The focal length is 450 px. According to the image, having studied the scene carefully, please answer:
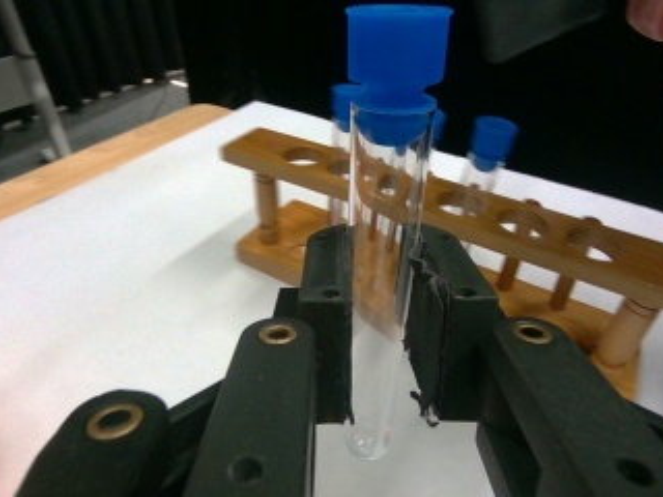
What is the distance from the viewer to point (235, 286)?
0.291 metres

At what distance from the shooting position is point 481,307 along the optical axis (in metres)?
0.073

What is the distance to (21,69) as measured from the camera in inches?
56.02

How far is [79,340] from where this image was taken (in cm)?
25.5

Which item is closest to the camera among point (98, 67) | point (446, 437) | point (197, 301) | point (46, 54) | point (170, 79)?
point (446, 437)

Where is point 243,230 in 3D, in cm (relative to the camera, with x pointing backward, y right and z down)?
(-33.7, -6.6, -1.3)

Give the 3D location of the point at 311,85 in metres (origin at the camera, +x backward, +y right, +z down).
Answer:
(-1.256, -0.054, -0.454)

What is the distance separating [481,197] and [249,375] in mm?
170

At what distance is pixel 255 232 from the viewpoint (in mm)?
310

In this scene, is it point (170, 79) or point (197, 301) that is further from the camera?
point (170, 79)

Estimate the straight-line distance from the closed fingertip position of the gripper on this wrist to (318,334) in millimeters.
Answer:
37

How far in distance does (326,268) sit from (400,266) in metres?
0.015

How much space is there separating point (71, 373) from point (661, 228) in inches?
16.43

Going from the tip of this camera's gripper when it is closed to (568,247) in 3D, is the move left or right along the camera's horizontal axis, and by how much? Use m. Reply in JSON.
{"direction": "right", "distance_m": 0.090}

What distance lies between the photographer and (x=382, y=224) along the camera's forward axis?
0.073 meters

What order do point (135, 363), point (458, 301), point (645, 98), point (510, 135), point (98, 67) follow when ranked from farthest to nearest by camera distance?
point (98, 67), point (645, 98), point (135, 363), point (510, 135), point (458, 301)

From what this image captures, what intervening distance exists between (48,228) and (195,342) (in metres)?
0.174

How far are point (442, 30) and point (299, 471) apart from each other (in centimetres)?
5.6

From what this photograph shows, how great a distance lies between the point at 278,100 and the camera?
4.634 ft

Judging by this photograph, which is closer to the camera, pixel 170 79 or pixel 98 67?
pixel 98 67

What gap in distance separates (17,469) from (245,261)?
161mm

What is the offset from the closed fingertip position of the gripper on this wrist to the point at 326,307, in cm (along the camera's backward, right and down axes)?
(3.5, -1.2, 0.3)

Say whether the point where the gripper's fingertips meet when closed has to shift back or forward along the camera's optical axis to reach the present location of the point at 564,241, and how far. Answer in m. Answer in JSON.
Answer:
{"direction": "forward", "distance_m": 0.079}

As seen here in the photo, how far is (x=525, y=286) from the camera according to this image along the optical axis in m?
0.273

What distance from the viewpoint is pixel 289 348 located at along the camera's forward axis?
6.9 cm

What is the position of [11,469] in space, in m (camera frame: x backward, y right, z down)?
(-0.198, -0.141, 0.097)
